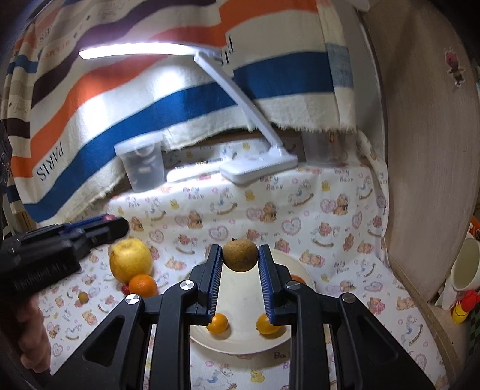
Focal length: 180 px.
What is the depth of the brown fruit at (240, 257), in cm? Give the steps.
True size ≈ 2.1 cm
Opposite edges: (239, 239), (242, 272)
Apparent size = √((242 - 239)² + (272 - 239)²) = 33 px
Depth = focal length × true size / apparent size = 180 × 2.1 / 33 = 11.5 cm
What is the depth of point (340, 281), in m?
0.269
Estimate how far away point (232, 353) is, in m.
0.145
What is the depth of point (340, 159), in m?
0.292
